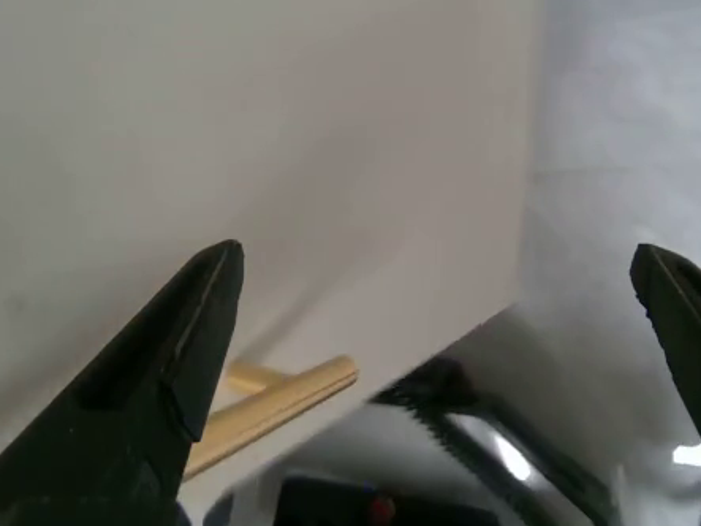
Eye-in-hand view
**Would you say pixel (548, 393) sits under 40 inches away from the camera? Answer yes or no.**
yes

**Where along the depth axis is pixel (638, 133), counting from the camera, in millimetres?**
597 millimetres

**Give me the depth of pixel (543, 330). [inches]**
27.2 inches

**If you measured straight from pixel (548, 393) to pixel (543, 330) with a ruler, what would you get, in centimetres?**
8.9 centimetres

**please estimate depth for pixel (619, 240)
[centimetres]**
62.5 centimetres

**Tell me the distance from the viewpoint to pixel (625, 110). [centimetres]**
60.0 centimetres

